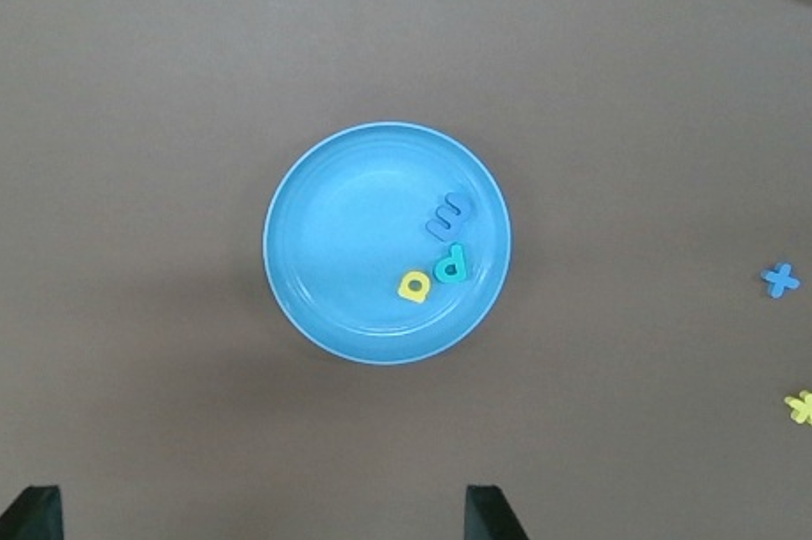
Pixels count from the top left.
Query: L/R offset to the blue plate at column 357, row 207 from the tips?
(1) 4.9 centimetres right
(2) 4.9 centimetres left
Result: (1)
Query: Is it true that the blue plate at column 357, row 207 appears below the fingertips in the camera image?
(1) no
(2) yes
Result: (1)
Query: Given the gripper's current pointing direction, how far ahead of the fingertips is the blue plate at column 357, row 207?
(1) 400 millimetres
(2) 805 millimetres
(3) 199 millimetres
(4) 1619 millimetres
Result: (1)
